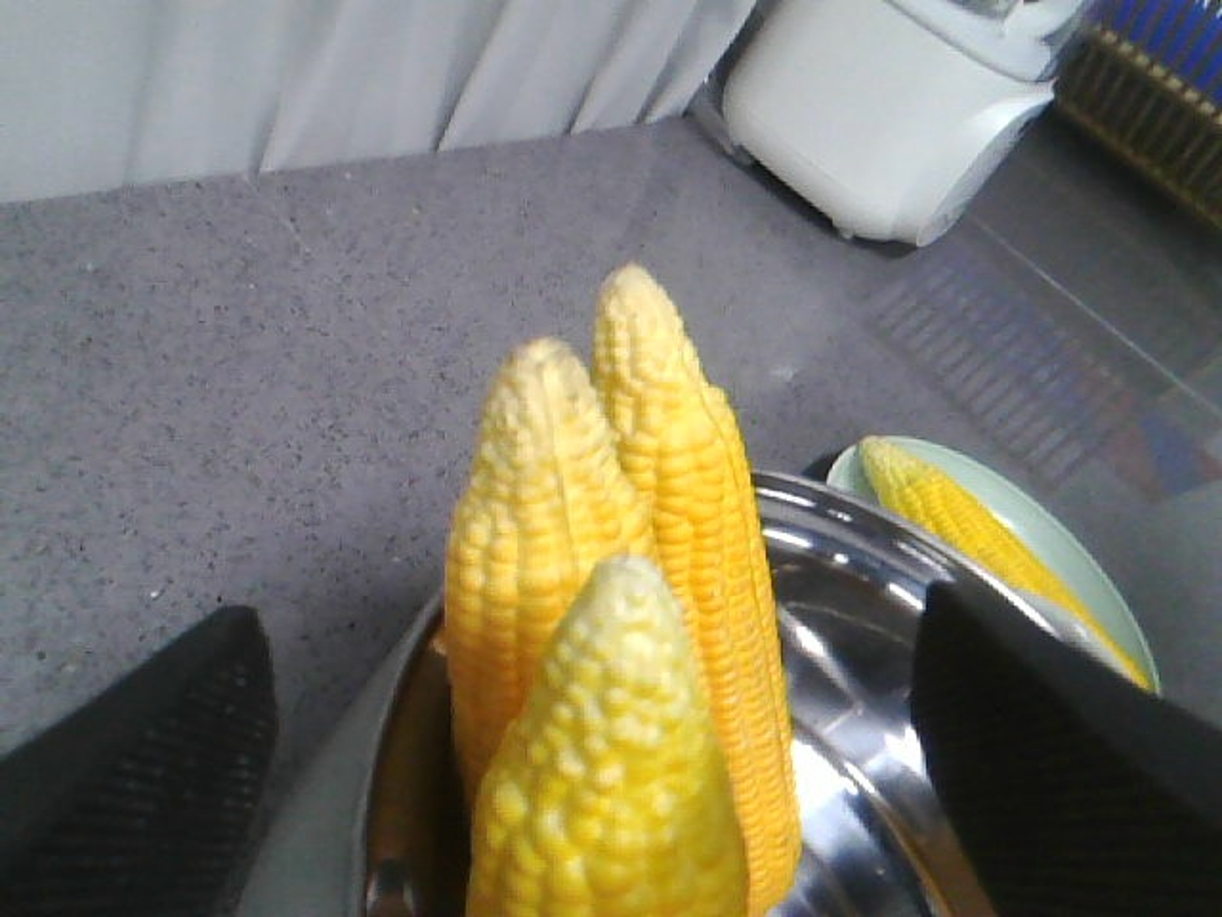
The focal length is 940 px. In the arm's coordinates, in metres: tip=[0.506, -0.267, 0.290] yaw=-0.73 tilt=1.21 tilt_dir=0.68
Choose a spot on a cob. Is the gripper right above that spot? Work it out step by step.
Cob: pixel (680, 440)
Going straight down, the gripper lands at: (588, 660)
Offset right in the image ≈ 0.034 m
Offset up in the image ≈ 0.076 m
Image right, in the arm's axes = (cos(yaw), sin(yaw)) = (cos(-0.73), sin(-0.73)) = (0.745, -0.667)
Image up, in the arm's axes = (-sin(yaw), cos(yaw)) = (0.667, 0.745)
Move = offset right · image right + offset up · image up = 0.034 · (0.745, -0.667) + 0.076 · (0.667, 0.745) = (0.076, 0.034) m
Target = tip + move = (0.506, -0.267) + (0.076, 0.034) = (0.582, -0.233) m
Distance to move = √(0.076² + 0.034²) = 0.083 m
Lined up (within 0.02 m)? 0.083 ≥ 0.02, so no
